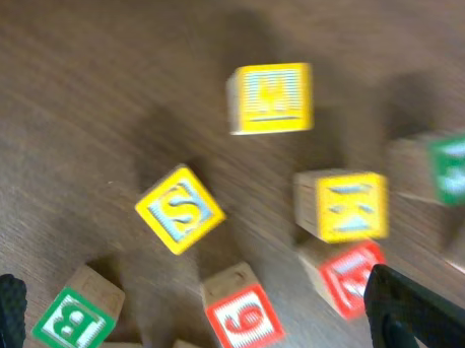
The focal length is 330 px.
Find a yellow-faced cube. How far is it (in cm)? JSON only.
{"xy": [179, 209], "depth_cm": 15.1}
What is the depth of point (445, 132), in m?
0.18
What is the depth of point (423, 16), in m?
0.18
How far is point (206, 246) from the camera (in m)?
0.18
